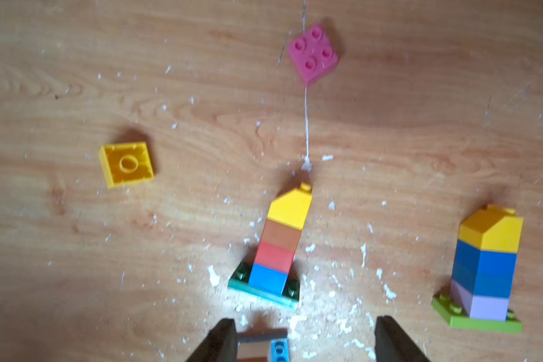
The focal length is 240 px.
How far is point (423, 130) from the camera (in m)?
0.222
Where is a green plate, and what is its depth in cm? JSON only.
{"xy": [265, 294], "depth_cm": 20.6}
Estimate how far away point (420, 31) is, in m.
0.212
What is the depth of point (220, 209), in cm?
23.2
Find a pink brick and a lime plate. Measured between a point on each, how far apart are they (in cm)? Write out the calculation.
Pink brick: at (313, 52), depth ≈ 19.5 cm
Lime plate: at (478, 322), depth ≈ 20.9 cm
Difference across the image ≈ 26.1 cm
Depth difference = 20.9 - 19.5 = 1.4 cm
Straight-line distance = √(difference across the image² + depth difference²) = √(26.1² + 1.4²) = 26.1 cm
